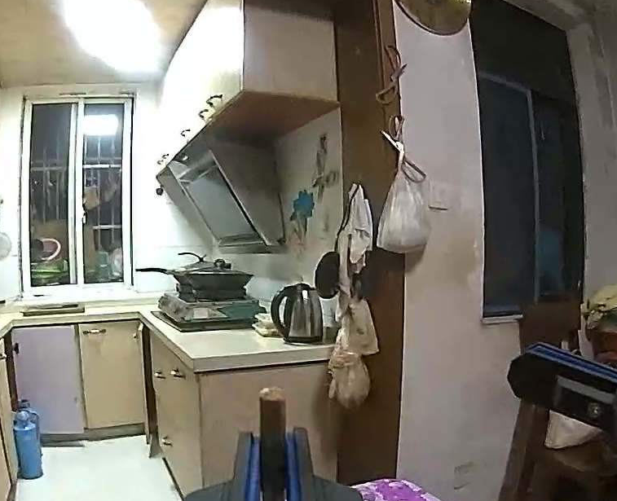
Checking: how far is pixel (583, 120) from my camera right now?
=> 7.0 ft.
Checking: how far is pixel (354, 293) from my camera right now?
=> 5.1 ft.
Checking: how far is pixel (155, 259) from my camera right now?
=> 10.8 ft.
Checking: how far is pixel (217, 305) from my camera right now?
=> 6.9 ft.
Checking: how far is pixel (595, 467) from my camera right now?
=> 4.8 ft.
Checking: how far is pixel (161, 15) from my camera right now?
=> 7.4 ft.
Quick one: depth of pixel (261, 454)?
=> 0.4 ft.
